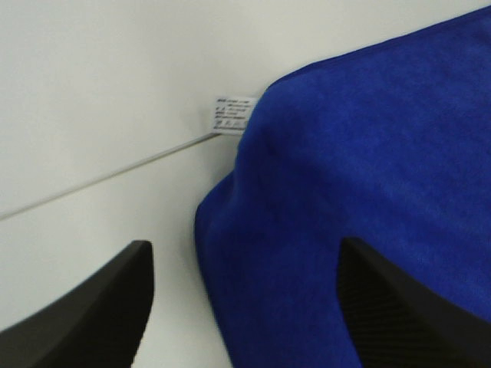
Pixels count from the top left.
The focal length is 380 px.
Compute the distance along the gripper's forward axis from the finger tips to the royal-blue towel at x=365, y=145. Roughly is fine.
5 inches
I need to line up with the royal-blue towel. How far sideways? Roughly is fine.
right 3 inches
